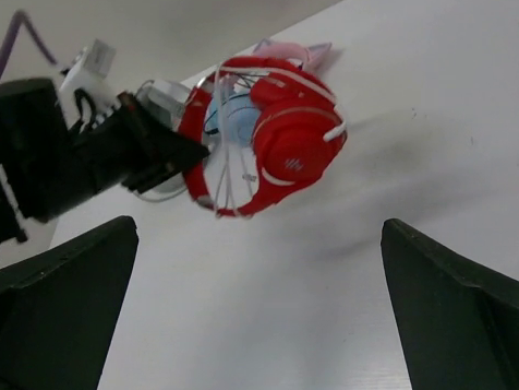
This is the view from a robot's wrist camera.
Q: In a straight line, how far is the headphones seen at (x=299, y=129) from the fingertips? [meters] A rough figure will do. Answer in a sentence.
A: The gap from the gripper tips to the headphones seen at (x=299, y=129) is around 0.23 m.
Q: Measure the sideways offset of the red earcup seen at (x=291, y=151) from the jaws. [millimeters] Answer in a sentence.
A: To be in line with the red earcup seen at (x=291, y=151), the fingertips should slide 20 mm to the right.
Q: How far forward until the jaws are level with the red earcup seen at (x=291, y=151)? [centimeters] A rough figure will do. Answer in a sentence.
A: Depth-wise, along the approach, the red earcup seen at (x=291, y=151) lies in front of the fingers by 17 cm.
